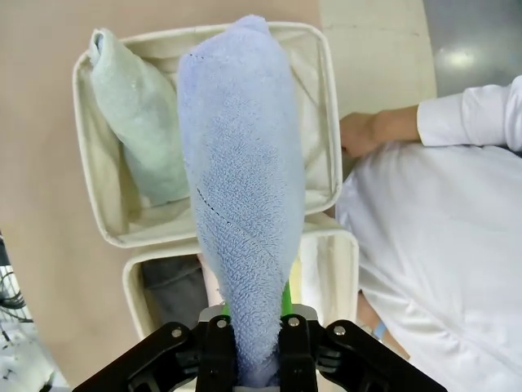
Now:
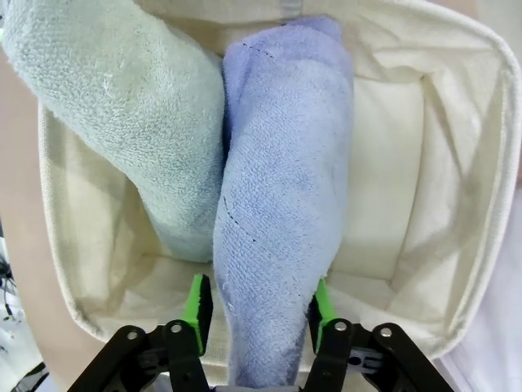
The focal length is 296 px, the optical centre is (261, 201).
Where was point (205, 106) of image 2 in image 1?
[166, 95]
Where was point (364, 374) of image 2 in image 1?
on the gripper
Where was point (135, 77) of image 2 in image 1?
[140, 82]
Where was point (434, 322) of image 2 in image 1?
[323, 190]
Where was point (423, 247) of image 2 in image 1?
[308, 156]
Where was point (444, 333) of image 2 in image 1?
[331, 193]
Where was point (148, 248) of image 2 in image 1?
[133, 205]
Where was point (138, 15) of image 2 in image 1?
[132, 55]
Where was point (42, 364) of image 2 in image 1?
[49, 384]
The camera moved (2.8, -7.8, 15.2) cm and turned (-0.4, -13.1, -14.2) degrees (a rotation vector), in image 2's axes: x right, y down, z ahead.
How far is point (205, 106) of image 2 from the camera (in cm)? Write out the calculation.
Same point in image 1: (166, 95)
Lens distortion: too large to triangulate
Estimated depth ≈ 15.6 cm
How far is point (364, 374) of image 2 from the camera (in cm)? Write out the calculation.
Same point in image 1: it moves with the camera, so can't triangulate
Estimated depth ≈ 8.8 cm
